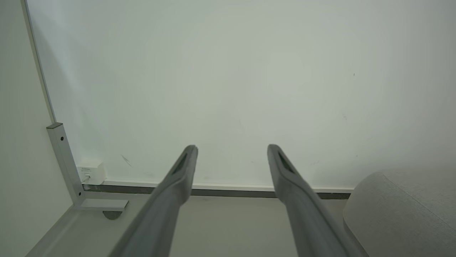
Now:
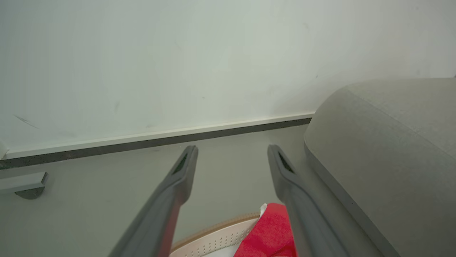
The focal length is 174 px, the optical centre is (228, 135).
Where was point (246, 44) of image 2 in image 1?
[292, 126]
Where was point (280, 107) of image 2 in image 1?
[321, 178]
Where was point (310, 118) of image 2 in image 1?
[349, 194]
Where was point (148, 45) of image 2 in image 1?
[220, 123]
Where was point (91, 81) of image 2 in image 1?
[177, 141]
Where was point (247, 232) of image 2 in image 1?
out of view
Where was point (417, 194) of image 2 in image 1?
out of view
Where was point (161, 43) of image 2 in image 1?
[229, 122]
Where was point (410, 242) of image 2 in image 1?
out of view
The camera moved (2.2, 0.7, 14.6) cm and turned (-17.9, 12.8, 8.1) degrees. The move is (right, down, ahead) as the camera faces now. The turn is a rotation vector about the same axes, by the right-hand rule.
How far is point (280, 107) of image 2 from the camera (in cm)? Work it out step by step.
Match in image 1: (321, 178)
Lens distortion: small
Without the rotation = (321, 178) rotated by (17.9, -12.8, -8.1) degrees = (275, 112)
Parallax in x = 275 - 280 = -5 px, too small to triangulate
Estimated depth ≈ 77.4 cm
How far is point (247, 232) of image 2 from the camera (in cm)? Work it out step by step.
Match in image 1: out of view, so can't triangulate
Estimated depth ≈ 39.0 cm
